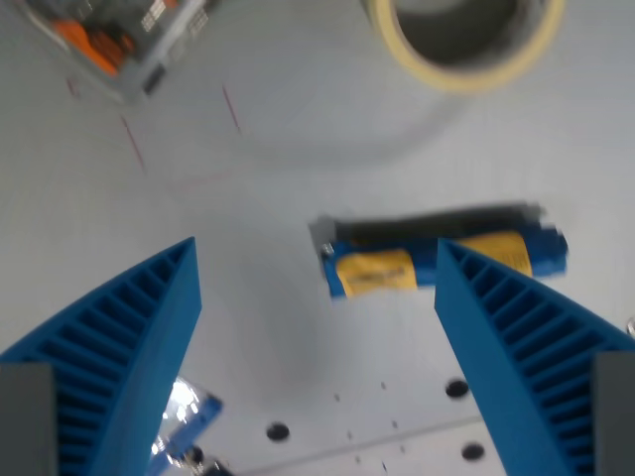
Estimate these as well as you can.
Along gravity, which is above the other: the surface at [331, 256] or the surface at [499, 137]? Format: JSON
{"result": "surface at [331, 256]"}
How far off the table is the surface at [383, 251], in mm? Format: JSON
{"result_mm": 22}
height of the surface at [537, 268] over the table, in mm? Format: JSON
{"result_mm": 32}
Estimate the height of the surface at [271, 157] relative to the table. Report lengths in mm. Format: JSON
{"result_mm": 0}
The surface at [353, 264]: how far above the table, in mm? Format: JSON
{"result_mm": 28}
